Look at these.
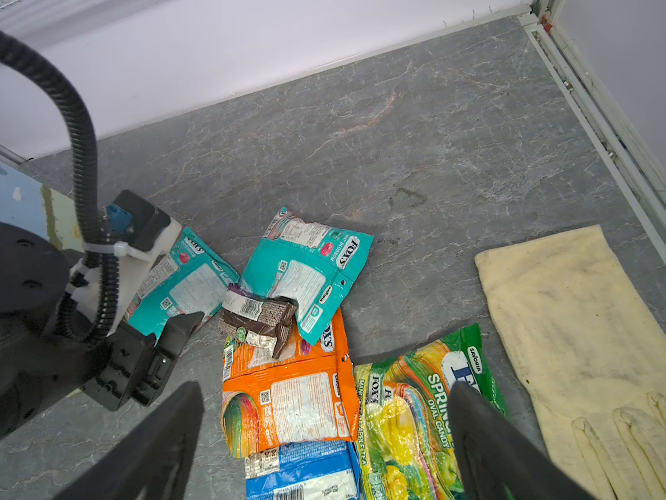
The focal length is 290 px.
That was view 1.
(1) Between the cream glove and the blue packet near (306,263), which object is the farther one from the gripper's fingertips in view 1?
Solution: the cream glove
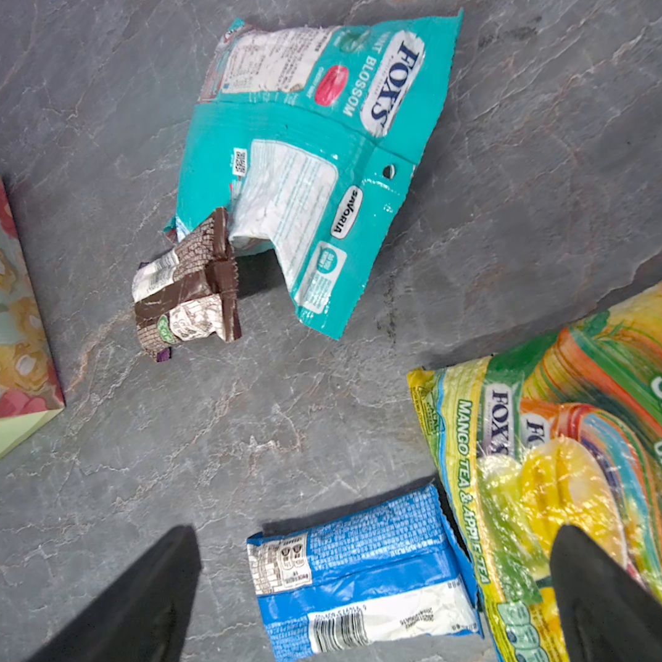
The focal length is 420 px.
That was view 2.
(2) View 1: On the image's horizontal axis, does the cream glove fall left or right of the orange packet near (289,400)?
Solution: right
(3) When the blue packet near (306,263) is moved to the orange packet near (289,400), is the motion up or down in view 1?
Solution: down
